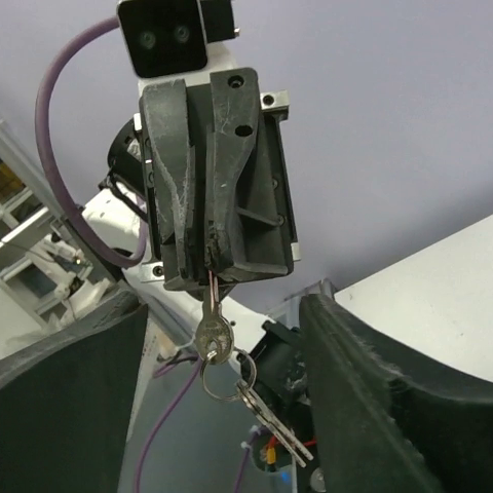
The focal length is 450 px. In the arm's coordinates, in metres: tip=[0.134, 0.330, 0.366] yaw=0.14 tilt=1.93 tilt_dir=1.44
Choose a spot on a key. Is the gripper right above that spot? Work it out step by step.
Key: pixel (213, 336)
Where the gripper would land: below the picture
Gap right in the picture ≈ -0.008 m
Gap up in the picture ≈ -0.007 m (as if seen from straight overhead; perspective puts the point's pixel above the landing spot)
Picture right, in the arm's axes = (cos(yaw), sin(yaw)) = (cos(0.14), sin(0.14)) = (0.990, 0.140)
Picture up, in the arm's axes = (-sin(yaw), cos(yaw)) = (-0.140, 0.990)
Move = gap right × picture right + gap up × picture up = -0.008 × (0.990, 0.140) + (-0.007) × (-0.140, 0.990) = (-0.007, -0.008) m
Goal = tip + move = (0.134, 0.330) + (-0.007, -0.008) = (0.127, 0.322) m
Distance to move = √((-0.007)² + (-0.008)²) = 0.011 m
Lined up (within 0.02 m)? 0.011 < 0.02, so yes
